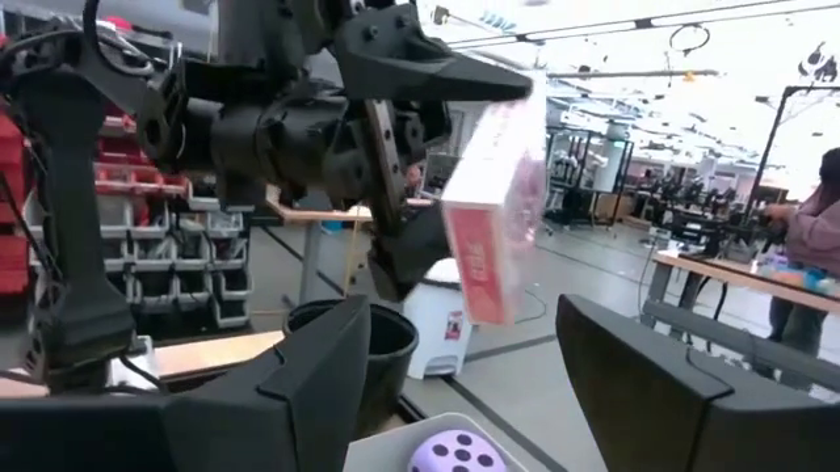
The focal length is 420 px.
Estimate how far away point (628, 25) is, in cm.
444.1
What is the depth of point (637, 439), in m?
0.07
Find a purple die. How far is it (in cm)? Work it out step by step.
Location: (456, 451)
Edge pixels: (415, 451), (496, 451)
Apparent span = 496 − 415 = 81 px
True span ≈ 8.6 cm
Depth = focal length × true span ÷ apparent span = 420 × 8.6 ÷ 81 = 44.6 cm
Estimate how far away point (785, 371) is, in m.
1.95
